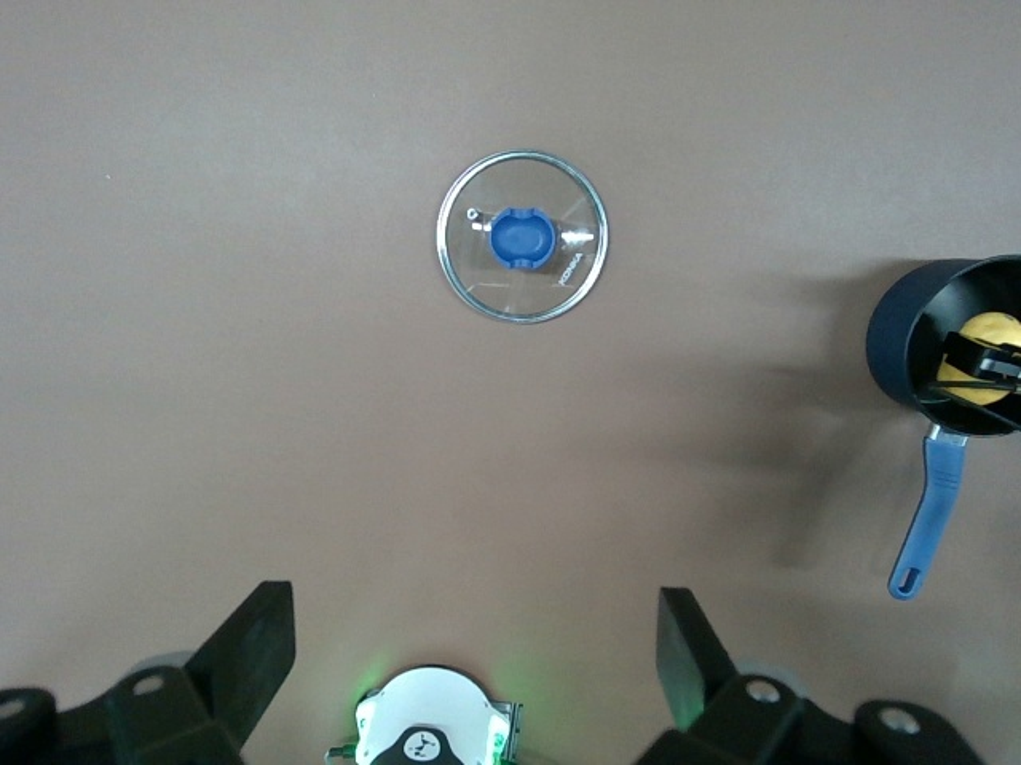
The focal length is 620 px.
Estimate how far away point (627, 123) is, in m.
0.604
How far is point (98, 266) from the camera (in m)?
0.649
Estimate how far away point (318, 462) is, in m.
0.693
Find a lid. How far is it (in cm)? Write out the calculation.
Location: (522, 239)
Edge pixels: (522, 150), (522, 322)
Size in the image = 322 - 150 = 172 px
Physical size ~ 17.1 cm
Distance from the camera = focal length * physical size / size in the image = 620 * 17.1 / 172 = 61.6 cm
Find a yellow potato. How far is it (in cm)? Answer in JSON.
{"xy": [994, 327], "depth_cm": 56.6}
